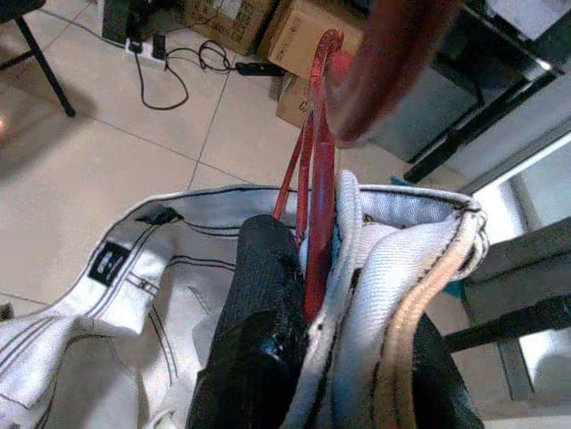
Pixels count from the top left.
Question: Taking depth into account, what's the distance between the spot at (x=243, y=71) and the spot at (x=223, y=149)? A rough figure will do. Write numbers in words.
Answer: Forty-two centimetres

Question: Determine whether the spot at (x=371, y=258) or the spot at (x=223, y=149) is closer to the camera.
Answer: The spot at (x=371, y=258)

Question: Estimate depth: the spot at (x=243, y=71). A rough figure will do. Write numbers in words.
Answer: One hundred thirty-eight centimetres

